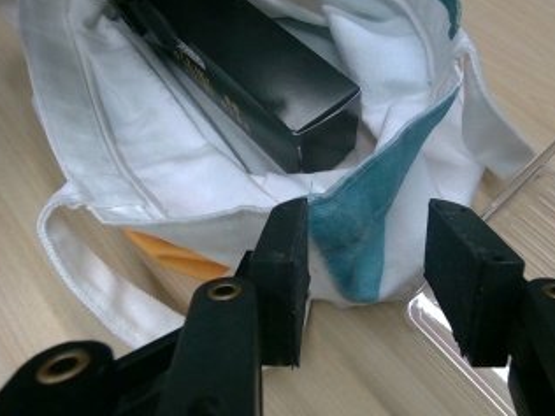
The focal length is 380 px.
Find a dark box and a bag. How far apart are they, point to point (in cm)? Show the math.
Dark box: at (287, 97), depth: about 20.2 cm
Bag: at (165, 185), depth: about 20.4 cm
Gap across the image: about 8.0 cm
Depth gap = 20.4 - 20.2 = 0.2 cm
Distance = sqrt(gap across the image^2 + depth gap^2) = sqrt(8.0^2 + 0.2^2) = 8.0 cm
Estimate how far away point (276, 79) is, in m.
0.208
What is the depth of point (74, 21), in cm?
25.2
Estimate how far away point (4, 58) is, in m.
0.281
